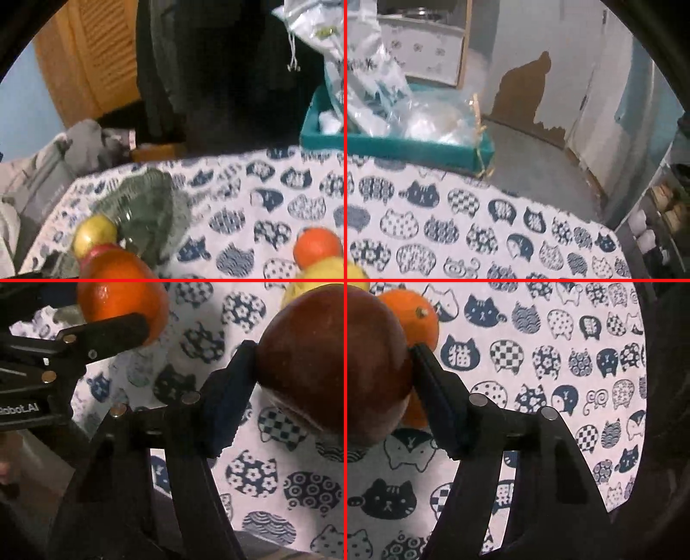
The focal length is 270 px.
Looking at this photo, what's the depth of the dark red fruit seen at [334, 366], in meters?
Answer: 0.083
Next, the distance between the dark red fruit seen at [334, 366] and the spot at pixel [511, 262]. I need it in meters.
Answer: 0.268
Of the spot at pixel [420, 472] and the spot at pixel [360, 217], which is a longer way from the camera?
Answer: spot at pixel [360, 217]
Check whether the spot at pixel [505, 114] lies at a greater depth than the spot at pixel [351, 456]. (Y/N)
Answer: Y.
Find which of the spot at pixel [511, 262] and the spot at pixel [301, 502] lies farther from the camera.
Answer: spot at pixel [511, 262]
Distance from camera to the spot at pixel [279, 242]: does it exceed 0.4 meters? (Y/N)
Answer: N.
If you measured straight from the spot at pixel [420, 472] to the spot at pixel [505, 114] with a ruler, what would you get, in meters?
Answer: 1.734
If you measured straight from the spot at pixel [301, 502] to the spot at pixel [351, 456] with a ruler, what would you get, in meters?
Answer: 0.052
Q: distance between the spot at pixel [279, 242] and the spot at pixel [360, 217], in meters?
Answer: 0.092
